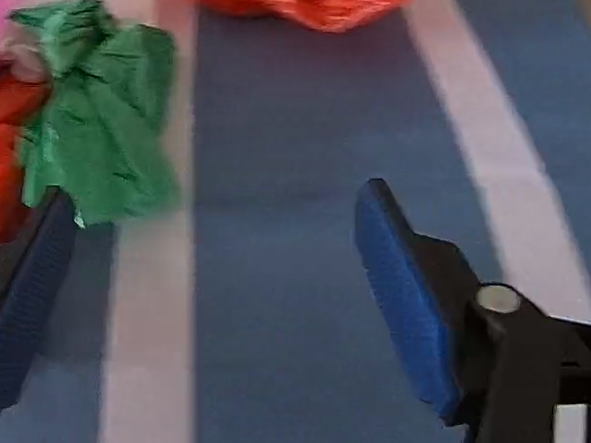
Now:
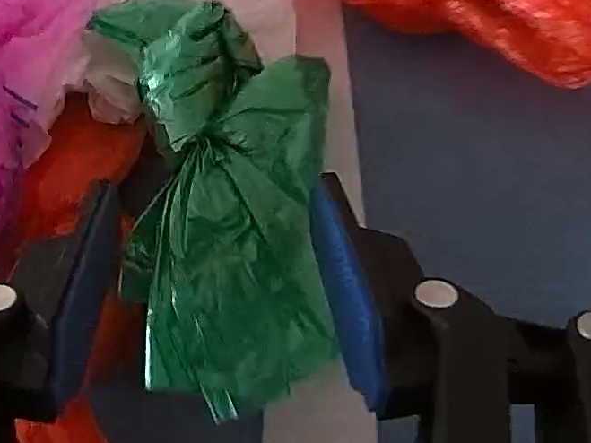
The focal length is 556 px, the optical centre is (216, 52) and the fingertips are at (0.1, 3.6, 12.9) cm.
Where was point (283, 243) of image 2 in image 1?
[122, 131]
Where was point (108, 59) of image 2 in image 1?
[25, 38]
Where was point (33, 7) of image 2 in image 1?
out of view
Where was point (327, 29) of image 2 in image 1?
[181, 16]
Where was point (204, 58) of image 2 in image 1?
[78, 25]
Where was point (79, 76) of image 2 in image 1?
[4, 47]
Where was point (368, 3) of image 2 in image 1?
out of view
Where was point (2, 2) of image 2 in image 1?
out of view
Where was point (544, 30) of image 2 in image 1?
out of view
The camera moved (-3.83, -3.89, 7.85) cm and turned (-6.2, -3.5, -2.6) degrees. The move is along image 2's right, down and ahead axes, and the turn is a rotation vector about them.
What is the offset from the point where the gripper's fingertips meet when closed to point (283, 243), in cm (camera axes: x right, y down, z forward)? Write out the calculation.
Match in image 1: (122, 131)
Lens distortion: small
Without the rotation = (122, 131) rotated by (6.2, 3.5, 2.6) degrees = (155, 66)
Shift in y = 66 - 243 = -177 px
Pixels from centre = 66 - 52 = 14 px
Depth = (focal length × move down - pixels from centre × move ahead) / shift = (556 × (-3.89) - 14 × 7.85) / (-177) = (-2162.84 - 109.9) / (-177) = -2272.74 / (-177) = 12.8 cm
Right of the camera ≈ 1.6 cm
Down from the camera ≈ 4.6 cm
Offset = (right, down, depth) - fingertips = (1.6, 4.6, 12.8) - (0.1, 3.6, 12.9) = (1.5, 1.0, -0.1) cm
Is that point where the fingertips would close? yes
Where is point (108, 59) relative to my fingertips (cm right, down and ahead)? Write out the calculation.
Match in image 1: (25, 38)
Lens distortion: small
Without the rotation = (25, 38) rotated by (6.2, 3.5, 2.6) degrees = (63, -30)
Shift in y = -30 - 59 = -89 px
Pixels from centre = -30 - 52 = -82 px
Depth = (focal length × move down - pixels from centre × move ahead) / shift = (556 × (-3.89) - (-82) × 7.85) / (-89) = (-2162.84 - (-643.7)) / (-89) = -1519.14 / (-89) = 17.1 cm
Right of the camera = (x - centre x) × depth / focal length = (108 - 216) × 17.1 / 556 = -3.3 cm
Down from the camera = (y - centre y) × depth / focal length = (59 - 52) × 17.1 / 556 = 0.2 cm
Offset = (right, down, depth) - fingertips = (-3.3, 0.2, 17.1) - (0.1, 3.6, 12.9) = (-3.4, -3.4, 4.2) cm
Is that point where the fingertips would close? no
